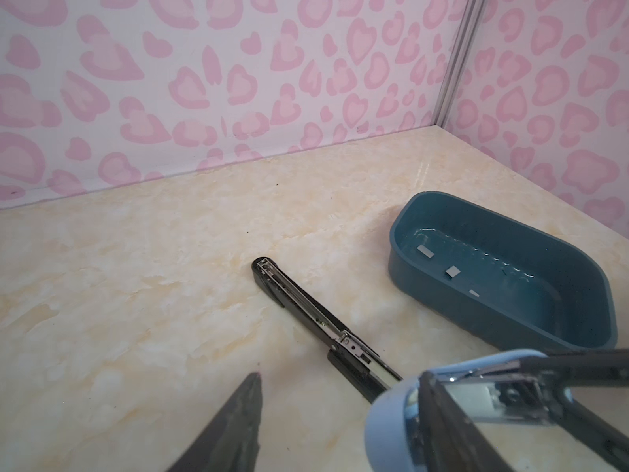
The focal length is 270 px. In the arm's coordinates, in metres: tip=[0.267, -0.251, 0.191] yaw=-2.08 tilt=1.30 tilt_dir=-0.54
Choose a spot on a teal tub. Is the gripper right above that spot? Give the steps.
Teal tub: at (522, 327)
Going straight down, the gripper lands: below the picture
Error right in the picture: about 0.199 m
Error up in the picture: about 0.099 m
Picture right, in the arm's axes = (cos(yaw), sin(yaw)) = (cos(-2.08), sin(-2.08)) = (-0.487, -0.873)
Picture up, in the arm's axes = (-sin(yaw), cos(yaw)) = (0.873, -0.487)
Move = error right * picture right + error up * picture up = 0.199 * (-0.487, -0.873) + 0.099 * (0.873, -0.487) = (-0.010, -0.222) m
Goal = tip + move = (0.267, -0.251) + (-0.010, -0.222) = (0.257, -0.473) m
Distance to move = sqrt((-0.010)^2 + (-0.222)^2) = 0.222 m
Lined up (within 0.02 m)? 0.222 >= 0.02, so no
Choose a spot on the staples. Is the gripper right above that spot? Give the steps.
Staples: at (452, 271)
Going straight down, the gripper lands: below the picture
Error right in the picture: about 0.185 m
Error up in the picture: about 0.210 m
Picture right, in the arm's axes = (cos(yaw), sin(yaw)) = (cos(-2.08), sin(-2.08)) = (-0.487, -0.873)
Picture up, in the arm's axes = (-sin(yaw), cos(yaw)) = (0.873, -0.487)
Move = error right * picture right + error up * picture up = 0.185 * (-0.487, -0.873) + 0.210 * (0.873, -0.487) = (0.093, -0.264) m
Goal = tip + move = (0.267, -0.251) + (0.093, -0.264) = (0.360, -0.515) m
Distance to move = sqrt(0.093^2 + (-0.264)^2) = 0.280 m
Lined up (within 0.02 m)? 0.280 >= 0.02, so no
